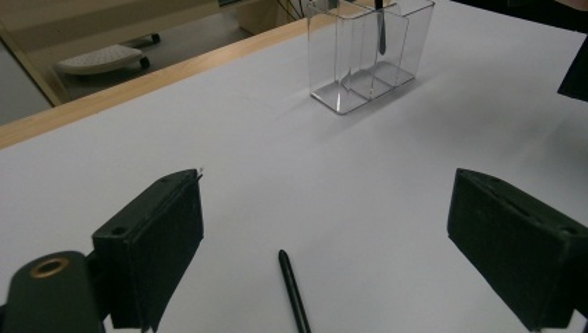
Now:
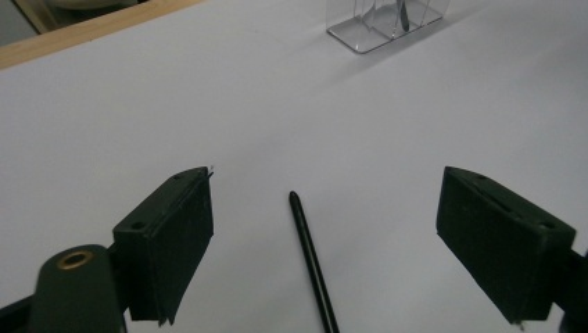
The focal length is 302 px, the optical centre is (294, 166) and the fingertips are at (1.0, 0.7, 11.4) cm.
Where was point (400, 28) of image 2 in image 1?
[376, 89]
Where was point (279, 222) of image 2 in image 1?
[269, 280]
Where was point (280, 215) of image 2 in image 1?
[269, 272]
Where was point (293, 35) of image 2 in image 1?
[280, 99]
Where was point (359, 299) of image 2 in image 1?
out of view
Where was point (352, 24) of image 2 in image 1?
[333, 87]
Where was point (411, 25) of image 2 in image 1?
[386, 86]
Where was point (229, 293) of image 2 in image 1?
out of view
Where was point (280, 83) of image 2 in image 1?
[269, 145]
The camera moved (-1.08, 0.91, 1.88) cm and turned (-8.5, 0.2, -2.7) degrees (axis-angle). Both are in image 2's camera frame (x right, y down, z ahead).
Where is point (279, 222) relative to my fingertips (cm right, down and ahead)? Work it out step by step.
Same point in image 1: (269, 280)
Lens distortion: small
Corrected for the turn = (269, 280) rotated by (8.5, -0.2, 2.7) degrees = (265, 230)
Shift in x = 265 - 279 = -14 px
Pixels from centre = 265 - 294 = -29 px
Depth = (focal length · move right - pixels from centre · move ahead) / shift = (302 · (-1.08) - (-29) · 1.88) / (-14) = (-326.16 - (-54.52)) / (-14) = -271.64 / (-14) = 19.4 cm
Right of the camera = (x - centre x) · depth / focal length = (279 - 294) · 19.4 / 302 = -1.0 cm
Down from the camera = (y - centre y) · depth / focal length = (222 - 166) · 19.4 / 302 = 3.6 cm
Offset = (right, down, depth) - fingertips = (-1.0, 3.6, 19.4) - (1.0, 0.7, 11.4) = (-2.0, 2.9, 8.0) cm
Is that point where the fingertips would close? no
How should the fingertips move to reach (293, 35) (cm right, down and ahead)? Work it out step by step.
Same point in image 1: (280, 99)
Lens distortion: small, but there's too little parallax to triangulate reliably
Estimated depth ≈ 31.8 cm
Right of the camera = (x - centre x) · depth / focal length = (293 - 294) · 31.8 / 302 = -0.1 cm
Down from the camera = (y - centre y) · depth / focal length = (35 - 166) · 31.8 / 302 = -13.8 cm
Offset = (right, down, depth) - fingertips = (-0.1, -13.8, 31.8) - (1.0, 0.7, 11.4) = (-1.1, -14.5, 20.4) cm
Is that point where the fingertips would close? no
